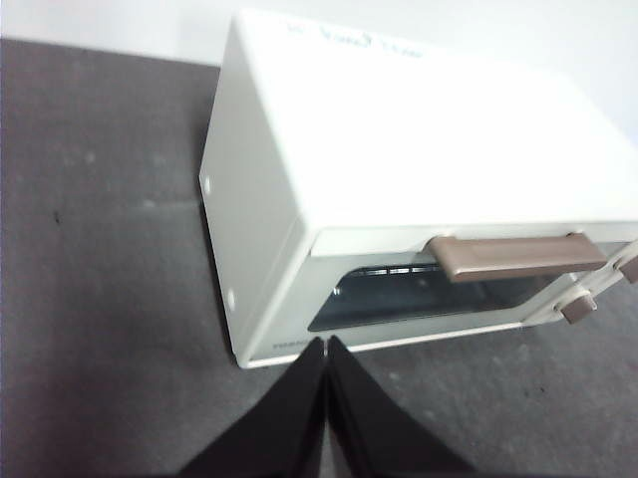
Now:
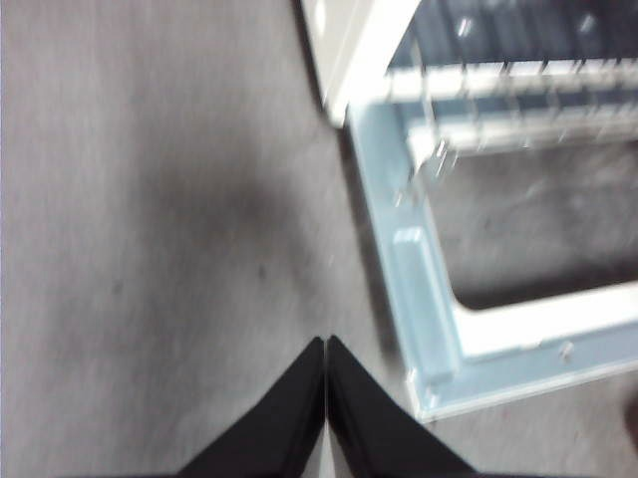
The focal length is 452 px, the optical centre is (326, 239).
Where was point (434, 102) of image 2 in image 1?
hidden
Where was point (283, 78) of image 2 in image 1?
[204, 328]
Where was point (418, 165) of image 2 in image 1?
hidden
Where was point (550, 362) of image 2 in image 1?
out of view
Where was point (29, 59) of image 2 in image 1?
out of view
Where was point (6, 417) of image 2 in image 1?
out of view
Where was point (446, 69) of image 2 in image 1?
[322, 331]
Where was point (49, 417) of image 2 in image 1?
out of view
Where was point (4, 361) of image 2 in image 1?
out of view
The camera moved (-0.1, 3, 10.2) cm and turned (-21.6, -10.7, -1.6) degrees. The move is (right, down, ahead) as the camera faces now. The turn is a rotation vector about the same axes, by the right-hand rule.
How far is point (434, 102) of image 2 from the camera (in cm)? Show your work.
In image 1: hidden, so can't triangulate
Depth ≈ 27.0 cm
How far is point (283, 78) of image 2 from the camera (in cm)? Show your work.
In image 1: (204, 328)
Lens distortion: small
Without the rotation = (204, 328) rotated by (21.6, 10.7, 1.6) degrees = (292, 153)
Shift in y = 153 - 78 = 75 px
Pixels from centre = 153 - 239 = -86 px
Depth = (focal length * move down - pixels from centre * move ahead) / shift = (452 * 3 - (-86) * 10.2) / 75 = (1356 - (-877.2)) / 75 = 2233.2 / 75 = 29.8 cm
